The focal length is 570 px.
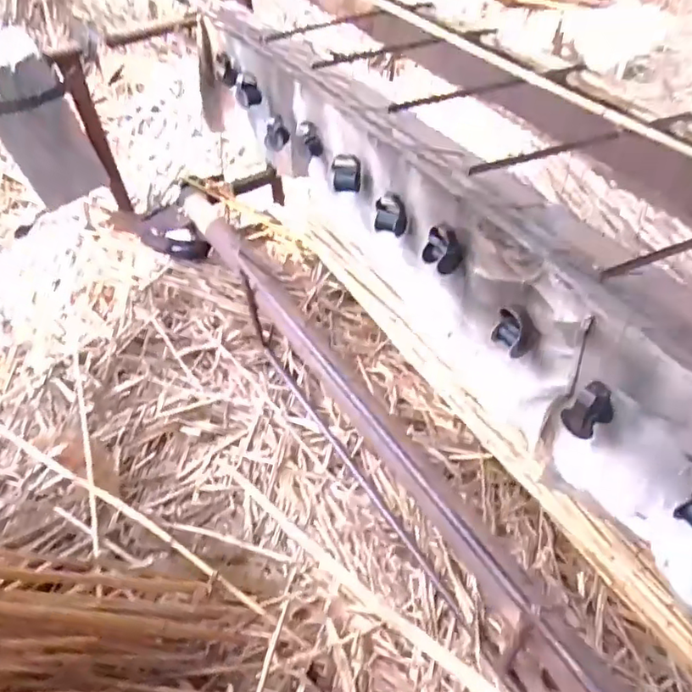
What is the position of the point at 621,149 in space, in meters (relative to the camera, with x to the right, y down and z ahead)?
(0.340, -0.242, 0.701)

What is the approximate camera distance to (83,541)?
111.2 centimetres

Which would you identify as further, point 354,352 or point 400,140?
point 354,352

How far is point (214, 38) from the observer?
1.517 metres

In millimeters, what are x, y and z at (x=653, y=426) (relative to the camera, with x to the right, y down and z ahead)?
(364, 96, 673)

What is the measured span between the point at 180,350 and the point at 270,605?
0.721m

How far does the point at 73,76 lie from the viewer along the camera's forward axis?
1447 mm

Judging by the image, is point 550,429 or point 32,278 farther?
point 32,278

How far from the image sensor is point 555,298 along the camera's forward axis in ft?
2.305

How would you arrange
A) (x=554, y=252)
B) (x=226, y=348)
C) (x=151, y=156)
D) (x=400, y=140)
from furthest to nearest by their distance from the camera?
(x=151, y=156), (x=226, y=348), (x=400, y=140), (x=554, y=252)

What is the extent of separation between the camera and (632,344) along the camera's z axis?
2.045 ft

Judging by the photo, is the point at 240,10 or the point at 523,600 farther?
the point at 240,10

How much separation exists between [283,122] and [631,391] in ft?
3.400

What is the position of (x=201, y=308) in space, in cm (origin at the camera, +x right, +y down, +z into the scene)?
(-40.9, -10.7, 160.5)

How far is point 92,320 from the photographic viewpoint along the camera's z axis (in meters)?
1.542

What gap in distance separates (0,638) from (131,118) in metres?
2.279

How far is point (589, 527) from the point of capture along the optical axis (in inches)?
42.88

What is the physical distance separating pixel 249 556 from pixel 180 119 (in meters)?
2.030

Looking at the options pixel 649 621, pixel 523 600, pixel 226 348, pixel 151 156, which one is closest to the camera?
pixel 523 600

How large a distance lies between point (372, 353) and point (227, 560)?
68.6cm

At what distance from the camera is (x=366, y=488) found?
1298 mm

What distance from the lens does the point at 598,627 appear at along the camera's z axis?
1018mm

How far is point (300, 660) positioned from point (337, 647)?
2.82 inches
